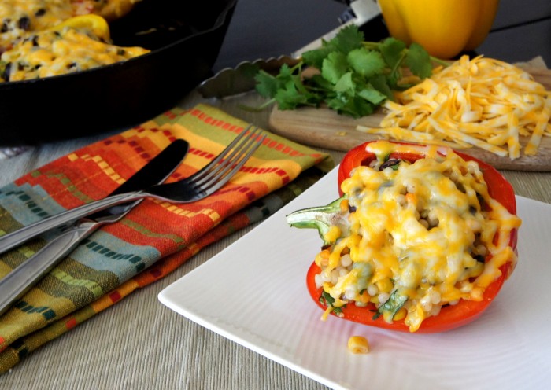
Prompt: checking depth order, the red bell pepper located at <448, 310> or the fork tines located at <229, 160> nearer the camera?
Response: the red bell pepper

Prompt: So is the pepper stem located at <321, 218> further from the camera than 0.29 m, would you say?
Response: yes

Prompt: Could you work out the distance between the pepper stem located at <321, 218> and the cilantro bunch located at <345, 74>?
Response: approx. 0.179 m

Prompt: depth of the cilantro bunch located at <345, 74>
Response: approx. 0.570 m

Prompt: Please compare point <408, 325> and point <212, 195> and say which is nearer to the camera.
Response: point <408, 325>

